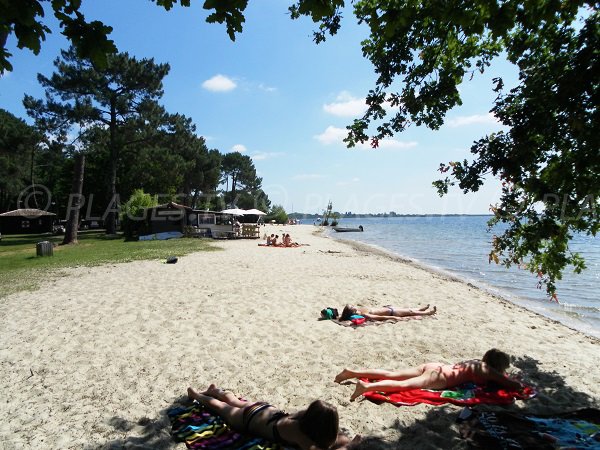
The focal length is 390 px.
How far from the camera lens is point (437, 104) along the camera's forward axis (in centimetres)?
516

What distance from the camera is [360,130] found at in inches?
207

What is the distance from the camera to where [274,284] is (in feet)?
34.9

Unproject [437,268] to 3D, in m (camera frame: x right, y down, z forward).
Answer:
(6.78, 2.15, 19.17)

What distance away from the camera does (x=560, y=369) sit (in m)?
5.27

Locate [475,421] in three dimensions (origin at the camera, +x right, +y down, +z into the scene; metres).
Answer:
(1.68, 1.88, 3.71)

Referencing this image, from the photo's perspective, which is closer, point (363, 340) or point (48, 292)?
point (363, 340)

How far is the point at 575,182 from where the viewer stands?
3.75 m

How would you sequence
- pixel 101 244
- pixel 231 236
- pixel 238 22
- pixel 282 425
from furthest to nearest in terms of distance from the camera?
pixel 231 236 → pixel 101 244 → pixel 282 425 → pixel 238 22

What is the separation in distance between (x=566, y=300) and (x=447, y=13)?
12083 millimetres

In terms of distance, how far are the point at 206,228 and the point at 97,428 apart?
27.3m

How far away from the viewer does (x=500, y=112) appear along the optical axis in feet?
13.0

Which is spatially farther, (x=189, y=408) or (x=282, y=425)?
(x=189, y=408)

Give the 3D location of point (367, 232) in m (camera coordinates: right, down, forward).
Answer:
(11.22, 1.25, 64.62)

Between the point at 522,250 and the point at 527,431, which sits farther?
the point at 522,250

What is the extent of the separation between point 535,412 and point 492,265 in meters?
18.4

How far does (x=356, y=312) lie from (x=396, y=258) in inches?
603

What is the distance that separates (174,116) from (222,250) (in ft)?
53.1

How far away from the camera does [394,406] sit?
413 centimetres

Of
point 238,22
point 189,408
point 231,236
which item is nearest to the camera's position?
point 238,22

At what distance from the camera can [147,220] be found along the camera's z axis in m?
28.5

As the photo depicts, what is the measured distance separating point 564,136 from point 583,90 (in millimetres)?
734

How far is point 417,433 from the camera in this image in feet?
11.9
